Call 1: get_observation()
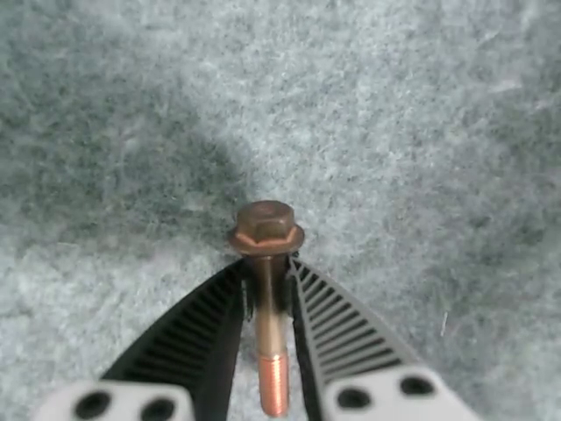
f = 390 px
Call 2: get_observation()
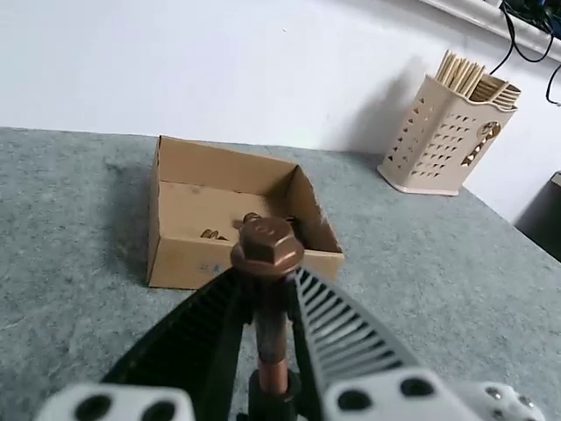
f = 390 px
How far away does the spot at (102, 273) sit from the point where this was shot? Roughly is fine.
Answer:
Roughly 0.30 meters.
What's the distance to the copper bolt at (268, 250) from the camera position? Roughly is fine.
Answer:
The camera is 0.10 meters from the copper bolt at (268, 250).
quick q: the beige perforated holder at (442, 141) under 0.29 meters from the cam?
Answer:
nope
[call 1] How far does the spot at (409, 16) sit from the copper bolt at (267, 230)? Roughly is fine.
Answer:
My estimate is 0.09 meters.
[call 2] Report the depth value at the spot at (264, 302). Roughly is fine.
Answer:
It's 0.11 meters away.
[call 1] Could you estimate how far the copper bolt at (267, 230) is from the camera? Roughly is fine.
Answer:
Close to 0.11 meters.
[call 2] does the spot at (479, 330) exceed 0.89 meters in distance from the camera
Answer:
nope
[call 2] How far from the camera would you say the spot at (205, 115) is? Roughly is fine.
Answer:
0.50 meters or so.
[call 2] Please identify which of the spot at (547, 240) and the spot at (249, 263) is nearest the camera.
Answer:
The nearer one is the spot at (249, 263).
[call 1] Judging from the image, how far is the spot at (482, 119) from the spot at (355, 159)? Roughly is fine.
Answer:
It's about 0.05 meters.
